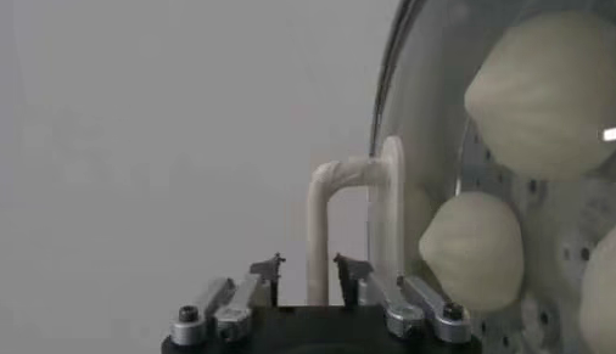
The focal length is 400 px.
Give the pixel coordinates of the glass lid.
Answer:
(392, 119)

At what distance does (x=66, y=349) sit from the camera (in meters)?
0.47

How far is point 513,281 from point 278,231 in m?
0.32

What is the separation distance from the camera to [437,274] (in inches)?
10.52

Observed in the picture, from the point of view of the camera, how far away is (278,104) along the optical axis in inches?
20.91

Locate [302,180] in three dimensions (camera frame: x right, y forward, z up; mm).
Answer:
(-8, 525, -5)

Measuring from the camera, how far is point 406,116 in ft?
0.95

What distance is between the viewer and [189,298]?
1.632 ft

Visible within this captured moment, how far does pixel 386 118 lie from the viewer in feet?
0.96

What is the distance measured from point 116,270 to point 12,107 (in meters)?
0.24

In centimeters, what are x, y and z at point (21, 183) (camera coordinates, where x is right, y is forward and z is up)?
(-35.2, 47.0, -0.7)

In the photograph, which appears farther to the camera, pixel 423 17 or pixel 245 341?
pixel 423 17

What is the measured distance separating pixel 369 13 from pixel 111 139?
0.38m

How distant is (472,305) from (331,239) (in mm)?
282

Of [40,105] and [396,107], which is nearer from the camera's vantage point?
[396,107]

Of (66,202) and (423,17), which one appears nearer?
(423,17)

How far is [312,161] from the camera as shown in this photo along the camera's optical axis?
0.53 meters

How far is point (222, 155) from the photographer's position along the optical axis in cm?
51.7
